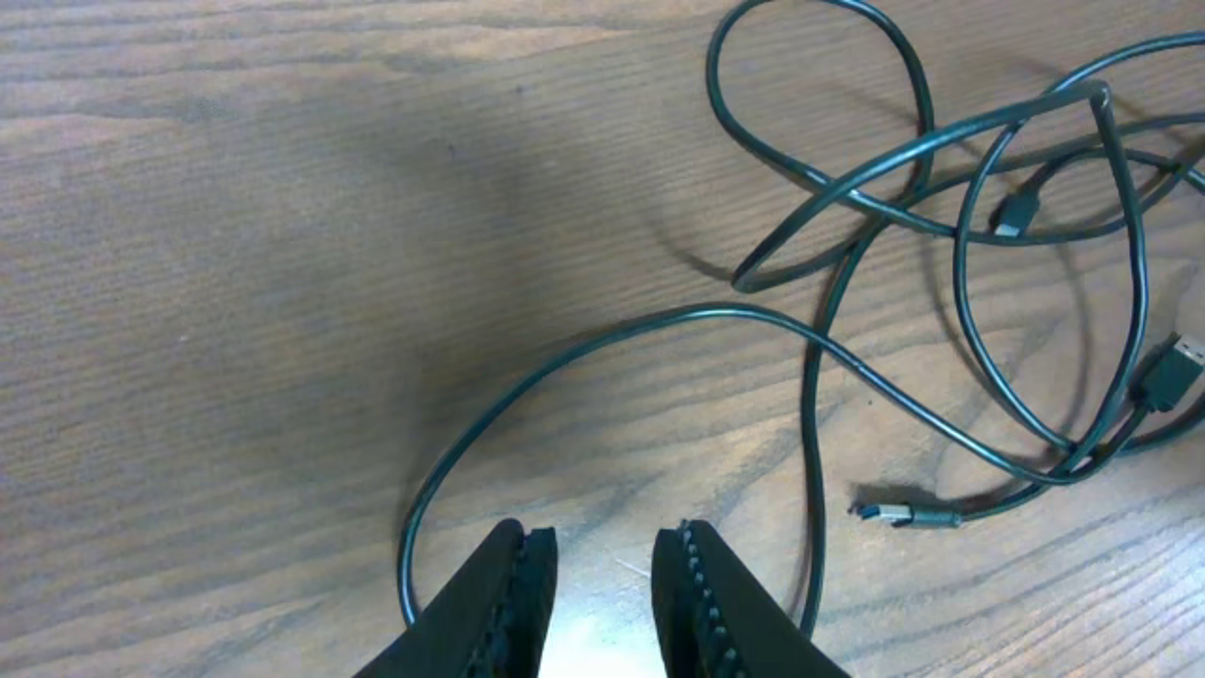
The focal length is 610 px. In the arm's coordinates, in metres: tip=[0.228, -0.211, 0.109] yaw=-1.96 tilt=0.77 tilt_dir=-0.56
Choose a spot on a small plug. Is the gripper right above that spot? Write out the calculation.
Small plug: at (1177, 364)
Spot straight below the gripper: (545, 541)
Gap right in the image: about 0.262 m
Gap up in the image: about 0.071 m
Image right, in the arm's axes = (cos(yaw), sin(yaw)) = (cos(-1.96), sin(-1.96)) = (-0.379, -0.925)
Image up, in the arm's axes = (-sin(yaw), cos(yaw)) = (0.925, -0.379)
Move = gap right * image right + gap up * image up = 0.262 * (-0.379, -0.925) + 0.071 * (0.925, -0.379) = (-0.034, -0.269) m
New position = tip + move = (0.228, -0.211) + (-0.034, -0.269) = (0.194, -0.480) m
Distance to move = sqrt((-0.034)^2 + (-0.269)^2) = 0.271 m
Lined up (within 0.02 m)? 0.271 >= 0.02, so no
